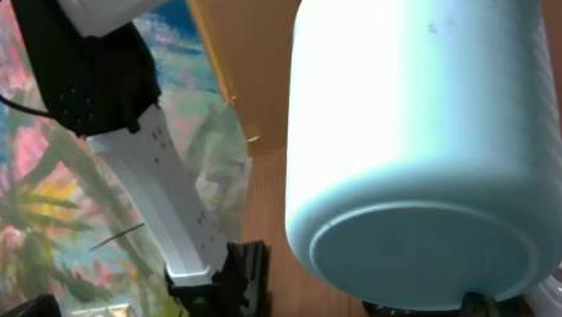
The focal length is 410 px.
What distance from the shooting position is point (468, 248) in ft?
0.289

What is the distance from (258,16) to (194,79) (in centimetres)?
21.7

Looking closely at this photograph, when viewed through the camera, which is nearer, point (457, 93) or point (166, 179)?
point (457, 93)

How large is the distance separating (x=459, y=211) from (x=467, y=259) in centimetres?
1.8

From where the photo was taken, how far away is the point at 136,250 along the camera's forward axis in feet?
4.152

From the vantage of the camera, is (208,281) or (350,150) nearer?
(350,150)

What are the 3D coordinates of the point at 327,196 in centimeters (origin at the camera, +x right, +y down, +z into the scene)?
(1.0, 0.8, 8.8)

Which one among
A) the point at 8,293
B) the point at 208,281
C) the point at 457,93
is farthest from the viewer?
the point at 8,293

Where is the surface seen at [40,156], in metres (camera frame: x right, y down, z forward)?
(-0.677, -0.006, 1.100)

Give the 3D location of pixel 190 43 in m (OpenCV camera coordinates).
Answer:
(-0.207, -0.261, 0.927)

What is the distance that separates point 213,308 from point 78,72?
29.1 centimetres

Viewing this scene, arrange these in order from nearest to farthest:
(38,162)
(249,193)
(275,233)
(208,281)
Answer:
(208,281) < (275,233) < (249,193) < (38,162)

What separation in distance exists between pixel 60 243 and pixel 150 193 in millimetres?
1088

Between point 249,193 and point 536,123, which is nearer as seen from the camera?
point 536,123

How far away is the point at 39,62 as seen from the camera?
29.8 centimetres

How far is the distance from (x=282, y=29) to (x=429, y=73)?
0.835m

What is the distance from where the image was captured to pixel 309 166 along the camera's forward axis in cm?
9.7

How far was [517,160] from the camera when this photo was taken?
7.9cm

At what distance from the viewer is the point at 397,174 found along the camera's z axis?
0.263 feet

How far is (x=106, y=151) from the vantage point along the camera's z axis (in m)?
0.349

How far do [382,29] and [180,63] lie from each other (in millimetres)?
909

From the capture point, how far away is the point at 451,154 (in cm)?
7.8

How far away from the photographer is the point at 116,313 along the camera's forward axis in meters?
1.411
